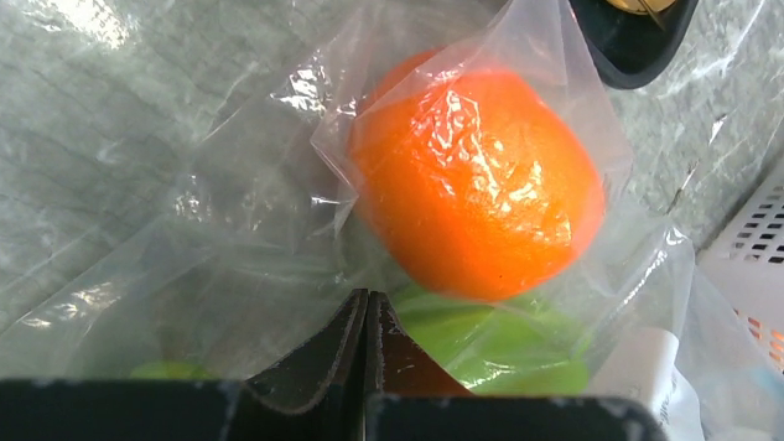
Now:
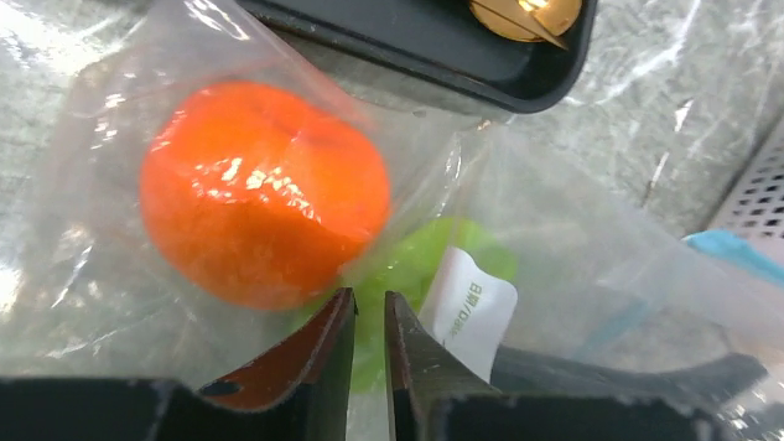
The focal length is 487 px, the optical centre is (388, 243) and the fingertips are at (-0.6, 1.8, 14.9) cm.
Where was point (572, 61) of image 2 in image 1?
[667, 41]
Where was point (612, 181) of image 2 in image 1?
[651, 181]
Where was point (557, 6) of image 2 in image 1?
out of view
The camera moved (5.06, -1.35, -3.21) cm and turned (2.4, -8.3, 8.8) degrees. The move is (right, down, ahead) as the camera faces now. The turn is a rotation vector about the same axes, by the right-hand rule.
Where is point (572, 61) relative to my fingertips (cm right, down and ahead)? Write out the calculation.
In image 1: (667, 41)
Lens distortion: small
With the camera's turn undone = (667, 41) rotated by (-2.4, 8.3, -8.8) degrees = (726, -2)
Shift in x = 726 - 572 = 154 px
Pixels from centre = 726 - 388 = 338 px
Depth = (focal length * move right - pixels from centre * move ahead) / shift = (487 * 5.06 - 338 * (-3.21)) / 154 = (2464.22 - (-1084.98)) / 154 = 3549.2 / 154 = 23.0 cm
Right of the camera ~ 8.8 cm
Down from the camera ~ -8.7 cm
From the fingertips = (right, down, depth) - fingertips = (8.8, -8.7, 23.0) - (-0.6, 1.8, 14.9) = (9.4, -10.5, 8.1) cm
If I closed now, would that point be between the fingertips? no
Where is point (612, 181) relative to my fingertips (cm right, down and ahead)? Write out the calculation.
In image 1: (651, 181)
Lens distortion: small
With the camera's turn undone = (651, 181) rotated by (-2.4, 8.3, -8.8) degrees = (735, 148)
Shift in x = 735 - 612 = 123 px
Pixels from centre = 735 - 388 = 347 px
Depth = (focal length * move right - pixels from centre * move ahead) / shift = (487 * 5.06 - 347 * (-3.21)) / 123 = (2464.22 - (-1113.87)) / 123 = 3578.09 / 123 = 29.1 cm
Right of the camera ~ 13.5 cm
Down from the camera ~ -3.7 cm
From the fingertips = (right, down, depth) - fingertips = (13.5, -3.7, 29.1) - (-0.6, 1.8, 14.9) = (14.1, -5.5, 14.2) cm
If I closed now, would that point be between the fingertips? no
